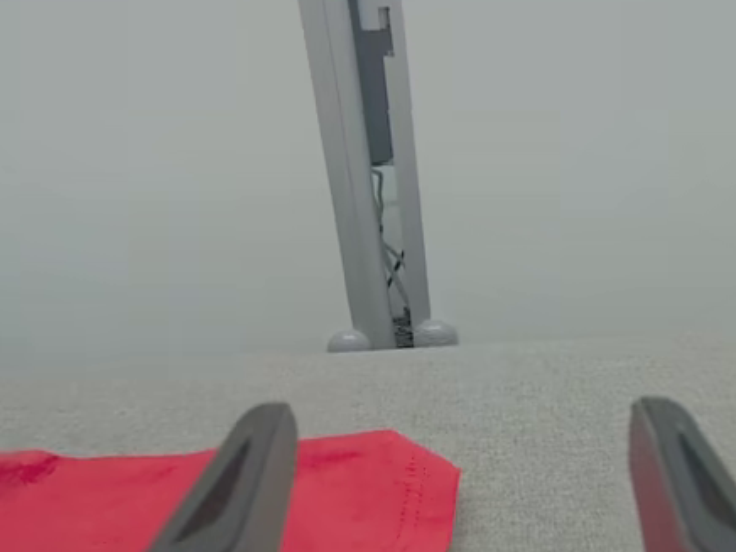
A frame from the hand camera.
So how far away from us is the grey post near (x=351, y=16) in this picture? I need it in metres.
From the lens, the grey post near (x=351, y=16) is about 0.66 m away.
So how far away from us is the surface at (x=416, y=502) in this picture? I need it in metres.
From the lens, the surface at (x=416, y=502) is about 0.27 m away.
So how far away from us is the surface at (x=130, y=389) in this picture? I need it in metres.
From the lens, the surface at (x=130, y=389) is about 0.42 m away.
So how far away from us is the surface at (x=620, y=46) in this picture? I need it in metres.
From the lens, the surface at (x=620, y=46) is about 0.63 m away.
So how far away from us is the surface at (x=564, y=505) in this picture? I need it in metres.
From the lens, the surface at (x=564, y=505) is about 0.28 m away.
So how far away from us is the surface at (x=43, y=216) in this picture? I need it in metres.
From the lens, the surface at (x=43, y=216) is about 0.73 m away.
